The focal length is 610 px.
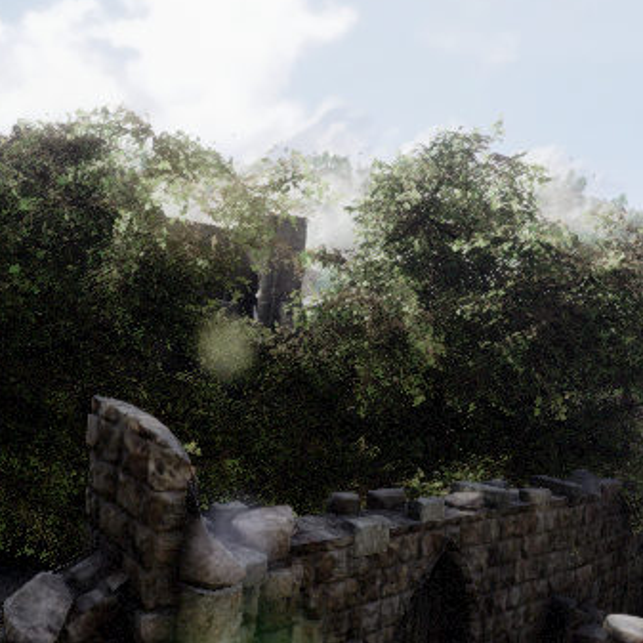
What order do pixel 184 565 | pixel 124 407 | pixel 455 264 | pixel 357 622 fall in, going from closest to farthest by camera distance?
pixel 184 565 → pixel 124 407 → pixel 357 622 → pixel 455 264

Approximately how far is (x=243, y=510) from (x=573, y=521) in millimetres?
7447

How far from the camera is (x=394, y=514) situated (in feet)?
26.7

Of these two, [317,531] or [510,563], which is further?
[510,563]

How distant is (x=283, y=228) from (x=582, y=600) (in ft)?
61.5

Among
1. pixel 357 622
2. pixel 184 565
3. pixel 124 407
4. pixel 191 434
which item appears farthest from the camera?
pixel 191 434

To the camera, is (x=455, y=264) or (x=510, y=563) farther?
(x=455, y=264)

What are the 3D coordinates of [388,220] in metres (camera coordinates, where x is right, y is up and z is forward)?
(1.25, 1.89, 13.29)

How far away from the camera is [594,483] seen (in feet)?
39.3

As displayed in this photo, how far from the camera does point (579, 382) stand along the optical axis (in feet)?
42.5

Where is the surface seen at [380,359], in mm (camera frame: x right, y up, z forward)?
(960, -748, 10801)

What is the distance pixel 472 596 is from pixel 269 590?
4.32 meters

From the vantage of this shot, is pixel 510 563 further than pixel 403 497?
Yes

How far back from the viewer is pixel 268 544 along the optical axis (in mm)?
5965

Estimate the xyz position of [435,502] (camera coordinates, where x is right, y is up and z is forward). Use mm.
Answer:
(1516, -2493, 8233)

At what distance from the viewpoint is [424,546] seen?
809cm

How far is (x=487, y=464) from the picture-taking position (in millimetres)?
12816

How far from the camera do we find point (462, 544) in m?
8.78

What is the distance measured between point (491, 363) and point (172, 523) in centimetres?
958

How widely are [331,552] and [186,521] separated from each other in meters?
2.46

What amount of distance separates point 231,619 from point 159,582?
747 mm

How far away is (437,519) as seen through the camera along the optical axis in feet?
27.1

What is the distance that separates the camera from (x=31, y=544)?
17092 mm
